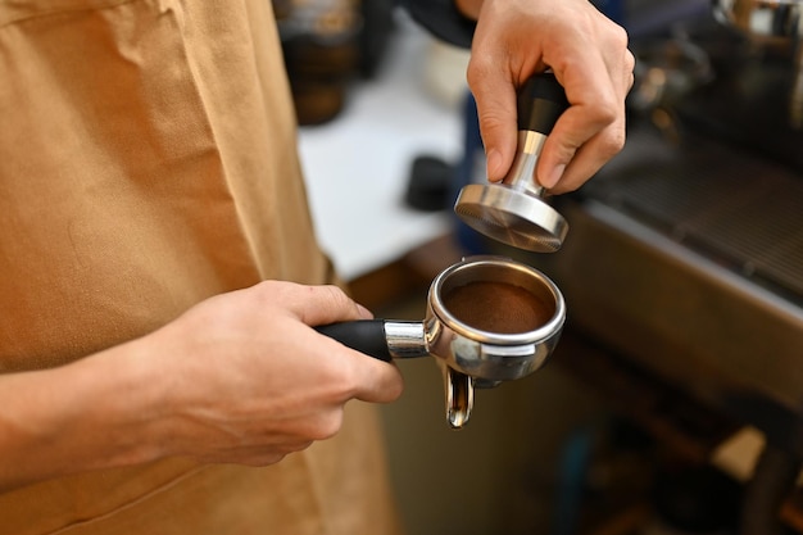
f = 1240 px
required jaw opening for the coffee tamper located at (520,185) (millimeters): 56
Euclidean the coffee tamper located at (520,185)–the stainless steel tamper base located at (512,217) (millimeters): 21
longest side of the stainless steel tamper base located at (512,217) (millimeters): 57
